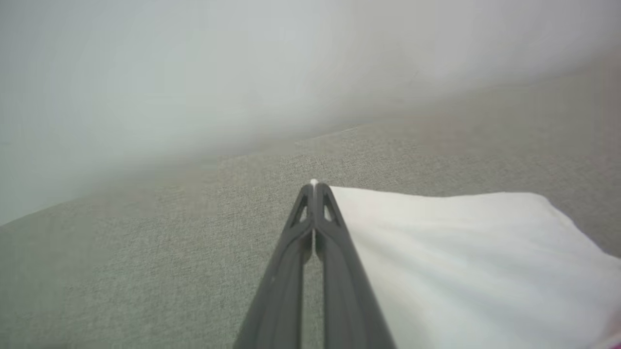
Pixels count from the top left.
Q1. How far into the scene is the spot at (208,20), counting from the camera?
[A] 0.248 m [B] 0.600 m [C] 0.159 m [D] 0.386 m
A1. [A]

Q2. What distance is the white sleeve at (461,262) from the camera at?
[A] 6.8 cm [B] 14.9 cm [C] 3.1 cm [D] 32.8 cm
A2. [B]

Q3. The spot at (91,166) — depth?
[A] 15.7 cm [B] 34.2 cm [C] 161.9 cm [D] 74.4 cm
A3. [B]

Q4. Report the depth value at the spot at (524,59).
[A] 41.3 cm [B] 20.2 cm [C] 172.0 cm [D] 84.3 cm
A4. [A]

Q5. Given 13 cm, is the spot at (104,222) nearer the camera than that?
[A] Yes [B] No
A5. [B]

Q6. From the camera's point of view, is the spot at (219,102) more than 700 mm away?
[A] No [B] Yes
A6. [A]

